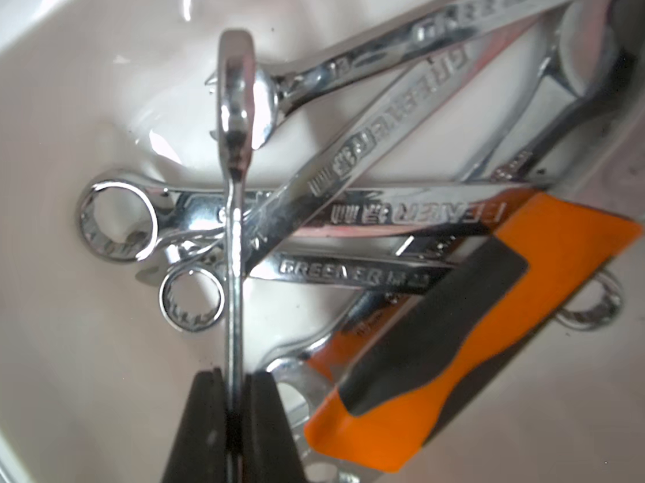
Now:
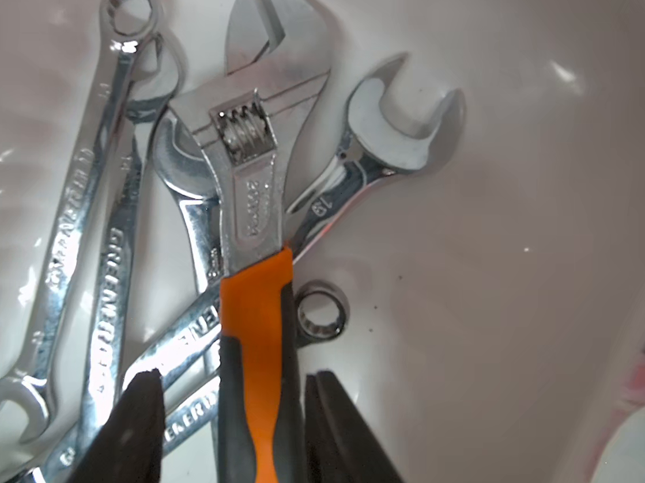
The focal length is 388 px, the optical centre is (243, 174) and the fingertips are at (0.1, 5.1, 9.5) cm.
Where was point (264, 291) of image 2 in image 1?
[586, 243]
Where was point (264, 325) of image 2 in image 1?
[560, 274]
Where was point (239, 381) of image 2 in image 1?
[491, 299]
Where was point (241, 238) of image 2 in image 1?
[610, 172]
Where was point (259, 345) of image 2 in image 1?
[540, 286]
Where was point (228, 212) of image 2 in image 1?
[625, 137]
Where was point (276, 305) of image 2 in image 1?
[587, 265]
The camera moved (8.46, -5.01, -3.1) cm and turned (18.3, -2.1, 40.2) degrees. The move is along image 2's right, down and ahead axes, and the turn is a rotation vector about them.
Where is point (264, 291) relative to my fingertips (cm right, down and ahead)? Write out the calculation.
Match in image 1: (586, 243)
Lens distortion: small
Without the rotation = (586, 243) rotated by (-18.3, 2.1, -40.2) degrees = (617, 109)
Parallax in x = 617 − 264 = 353 px
Pixels from centre = 617 − 243 = 374 px
Depth = (focal length × move right − pixels from centre × move ahead) ÷ parallax = (388 × 8.46 − 374 × (-3.1)) ÷ 353 = (3282.48 − (-1159.4)) ÷ 353 = 4441.88 ÷ 353 = 12.6 cm
Right of the camera ≈ 0.7 cm
Down from the camera ≈ 3.5 cm
From the fingertips = (right, down, depth) − fingertips = (0.7, 3.5, 12.6) − (0.1, 5.1, 9.5) = (0.6, -1.6, 3.1) cm
Is that point where the fingertips would close? no
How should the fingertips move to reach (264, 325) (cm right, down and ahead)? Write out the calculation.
Match in image 1: (560, 274)
Lens distortion: small
Without the rotation = (560, 274) rotated by (-18.3, 2.1, -40.2) degrees = (628, 149)
Parallax in x = 628 − 264 = 364 px
Pixels from centre = 628 − 243 = 385 px
Depth = (focal length × move right − pixels from centre × move ahead) ÷ parallax = (388 × 8.46 − 385 × (-3.1)) ÷ 364 = (3282.48 − (-1193.5)) ÷ 364 = 4475.98 ÷ 364 = 12.3 cm
Right of the camera ≈ 0.7 cm
Down from the camera ≈ 4.5 cm
From the fingertips = (right, down, depth) − fingertips = (0.7, 4.5, 12.3) − (0.1, 5.1, 9.5) = (0.6, -0.6, 2.8) cm
Is that point where the fingertips would close? no
